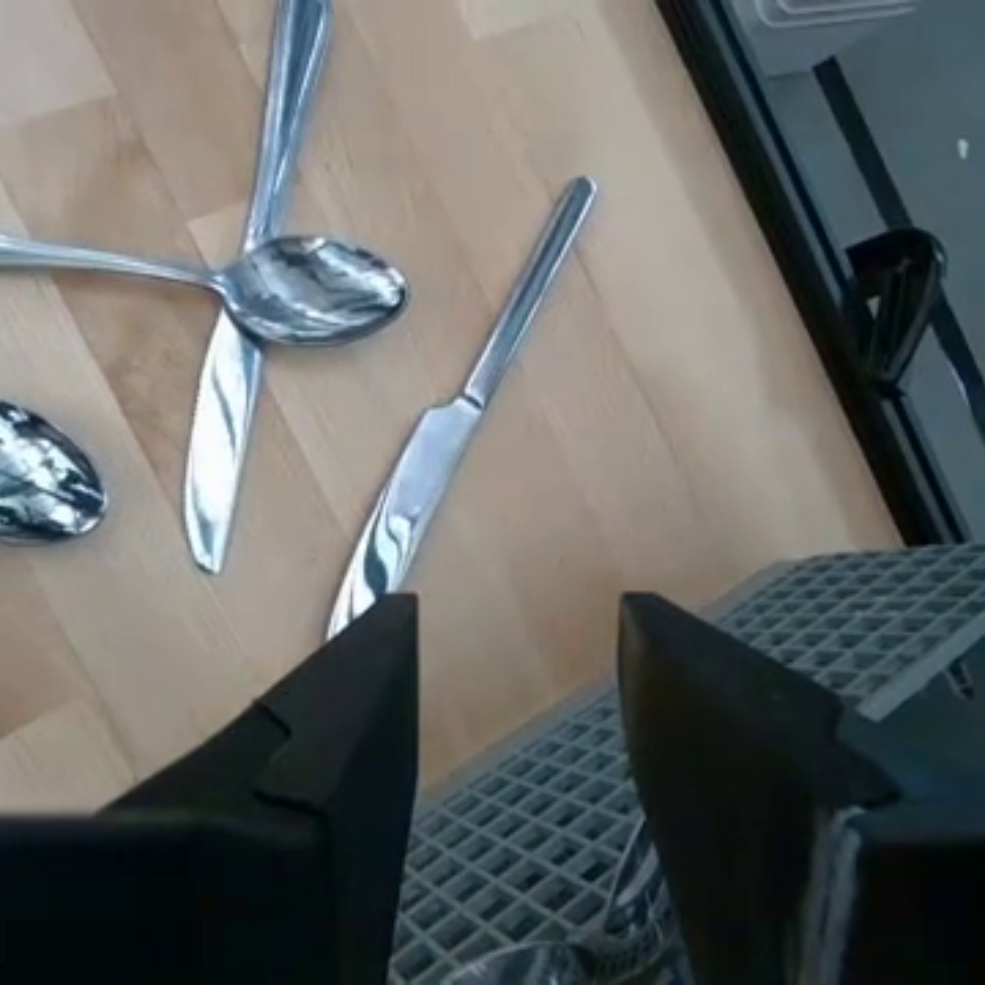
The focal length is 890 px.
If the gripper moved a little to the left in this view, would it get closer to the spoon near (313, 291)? yes
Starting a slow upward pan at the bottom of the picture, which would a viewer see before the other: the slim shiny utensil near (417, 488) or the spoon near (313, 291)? the slim shiny utensil
